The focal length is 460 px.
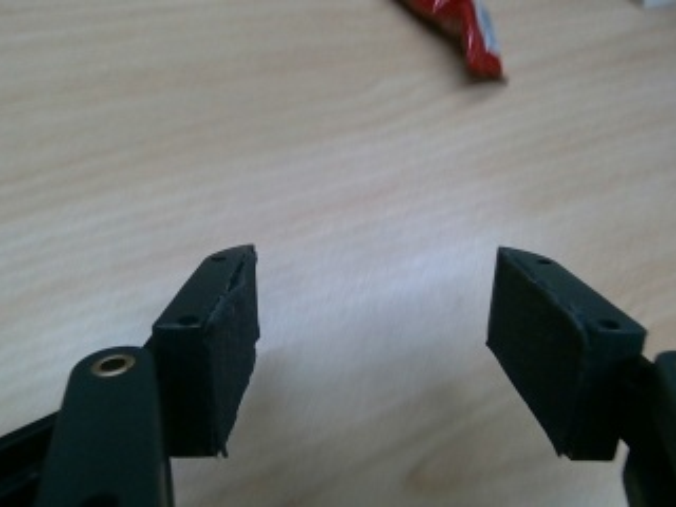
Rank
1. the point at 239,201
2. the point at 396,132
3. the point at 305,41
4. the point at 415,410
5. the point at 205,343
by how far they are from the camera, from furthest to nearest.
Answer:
the point at 305,41 → the point at 396,132 → the point at 239,201 → the point at 415,410 → the point at 205,343

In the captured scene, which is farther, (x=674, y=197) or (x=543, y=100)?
(x=543, y=100)

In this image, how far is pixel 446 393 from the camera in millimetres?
115

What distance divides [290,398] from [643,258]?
11.4 centimetres

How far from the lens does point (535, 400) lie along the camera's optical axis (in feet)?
0.27

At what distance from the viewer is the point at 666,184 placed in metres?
0.16

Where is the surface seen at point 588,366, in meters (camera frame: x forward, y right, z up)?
(0.069, 0.037, -0.017)

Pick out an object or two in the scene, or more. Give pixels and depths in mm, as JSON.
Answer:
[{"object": "red packet", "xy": [457, 26], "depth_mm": 189}]

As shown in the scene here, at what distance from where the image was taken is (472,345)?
0.401 feet

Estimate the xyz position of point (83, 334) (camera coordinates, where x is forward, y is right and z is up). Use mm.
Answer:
(117, -66, -21)

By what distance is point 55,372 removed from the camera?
111 millimetres

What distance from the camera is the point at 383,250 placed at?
0.14m

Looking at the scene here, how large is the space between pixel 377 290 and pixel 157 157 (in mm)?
85

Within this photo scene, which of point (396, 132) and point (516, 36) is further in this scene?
point (516, 36)

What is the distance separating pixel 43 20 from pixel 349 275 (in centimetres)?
17.3

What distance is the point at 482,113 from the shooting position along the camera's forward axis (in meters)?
0.17

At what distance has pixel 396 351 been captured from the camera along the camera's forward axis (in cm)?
12.0
